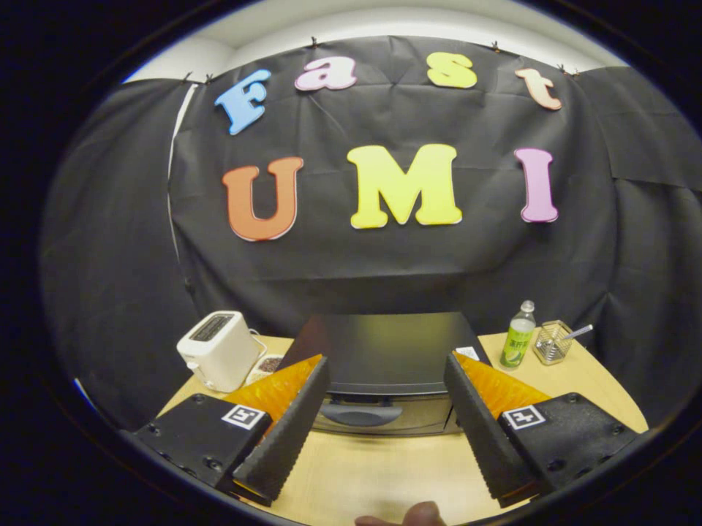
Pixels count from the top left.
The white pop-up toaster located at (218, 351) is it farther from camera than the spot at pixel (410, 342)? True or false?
True.
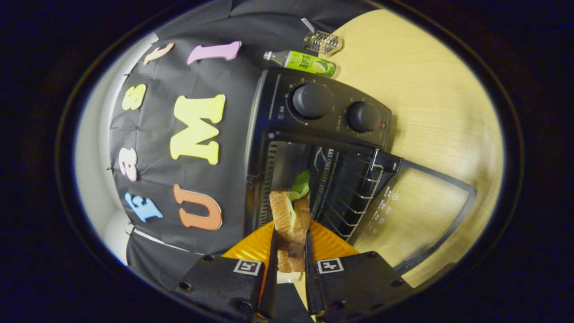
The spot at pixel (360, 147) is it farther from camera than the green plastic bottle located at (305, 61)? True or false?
False.
